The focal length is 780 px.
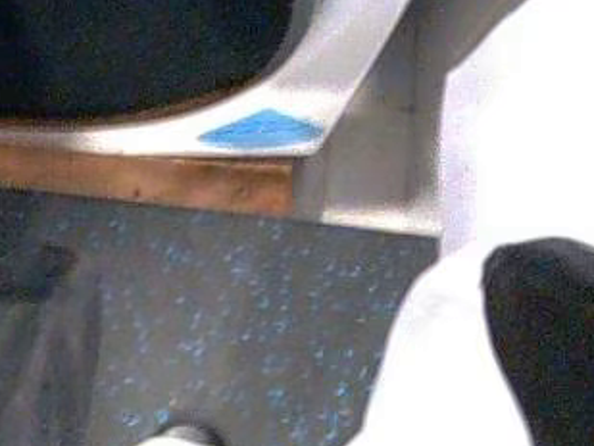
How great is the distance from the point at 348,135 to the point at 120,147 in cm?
25.2

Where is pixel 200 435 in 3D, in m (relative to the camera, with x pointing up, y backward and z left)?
(-0.168, -0.589, 0.075)

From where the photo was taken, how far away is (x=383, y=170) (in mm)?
790

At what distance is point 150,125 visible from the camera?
1.829 ft

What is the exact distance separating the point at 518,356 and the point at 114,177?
0.62 metres

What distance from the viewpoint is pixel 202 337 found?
617mm

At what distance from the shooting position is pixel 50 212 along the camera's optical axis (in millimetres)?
628

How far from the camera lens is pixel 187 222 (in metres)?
0.63

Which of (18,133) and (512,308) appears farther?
(18,133)

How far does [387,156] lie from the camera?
31.22 inches

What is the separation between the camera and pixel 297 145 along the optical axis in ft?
2.21

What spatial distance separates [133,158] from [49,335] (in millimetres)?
639

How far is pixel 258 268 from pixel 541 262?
539 millimetres

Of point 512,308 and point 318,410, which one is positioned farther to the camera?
point 318,410

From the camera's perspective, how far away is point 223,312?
0.62 metres

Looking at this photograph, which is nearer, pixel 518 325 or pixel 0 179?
pixel 518 325

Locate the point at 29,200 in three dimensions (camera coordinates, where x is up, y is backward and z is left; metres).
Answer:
(0.019, -0.631, 0.229)

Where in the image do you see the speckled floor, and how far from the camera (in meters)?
(227,298), 0.623 meters
